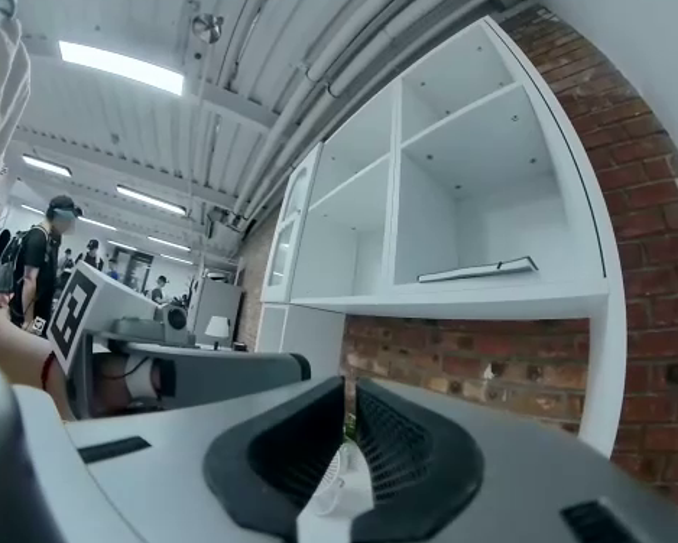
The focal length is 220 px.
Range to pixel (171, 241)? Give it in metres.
3.93 meters
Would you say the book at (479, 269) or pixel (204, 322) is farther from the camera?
pixel (204, 322)
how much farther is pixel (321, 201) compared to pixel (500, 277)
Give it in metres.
0.47 meters
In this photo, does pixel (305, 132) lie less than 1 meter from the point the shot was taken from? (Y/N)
N
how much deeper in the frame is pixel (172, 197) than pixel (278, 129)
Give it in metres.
1.54 meters
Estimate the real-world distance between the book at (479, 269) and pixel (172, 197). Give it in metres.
4.16 meters
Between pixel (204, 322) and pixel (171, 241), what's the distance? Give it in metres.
2.64 meters
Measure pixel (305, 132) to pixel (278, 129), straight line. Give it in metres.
0.22 meters
